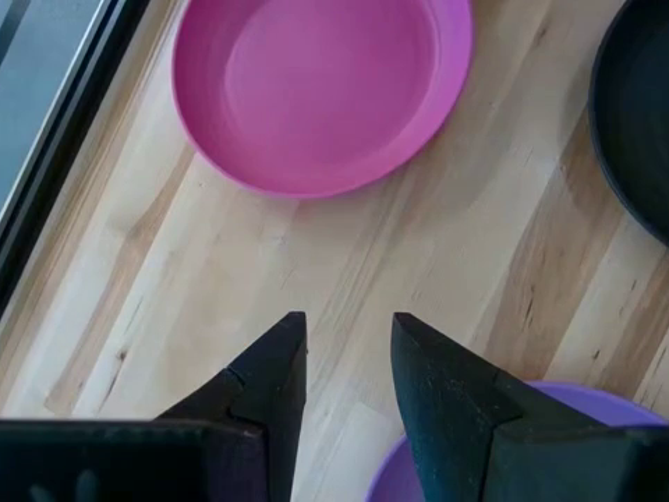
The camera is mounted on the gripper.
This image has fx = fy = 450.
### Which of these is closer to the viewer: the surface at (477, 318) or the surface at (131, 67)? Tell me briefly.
Pretty sure it's the surface at (477, 318).

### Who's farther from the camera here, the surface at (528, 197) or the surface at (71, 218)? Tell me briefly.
That would be the surface at (71, 218).

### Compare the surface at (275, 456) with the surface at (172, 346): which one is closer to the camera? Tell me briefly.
The surface at (275, 456) is nearer the lens.

